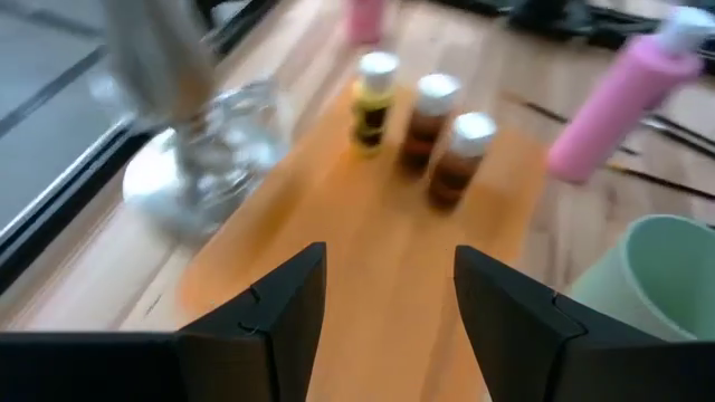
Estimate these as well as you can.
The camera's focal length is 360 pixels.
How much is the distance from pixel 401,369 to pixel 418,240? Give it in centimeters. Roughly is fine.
roughly 11cm
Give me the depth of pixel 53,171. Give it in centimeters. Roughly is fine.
It's 135cm away.
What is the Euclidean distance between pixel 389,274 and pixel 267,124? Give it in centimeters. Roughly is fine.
approx 21cm
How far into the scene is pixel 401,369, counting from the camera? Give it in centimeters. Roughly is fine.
About 26cm from the camera.
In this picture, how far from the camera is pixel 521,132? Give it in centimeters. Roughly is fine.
41cm, roughly.
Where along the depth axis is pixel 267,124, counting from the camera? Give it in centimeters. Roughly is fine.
The camera is 39cm from pixel 267,124.
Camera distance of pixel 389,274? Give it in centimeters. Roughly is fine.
Depth: 30cm.
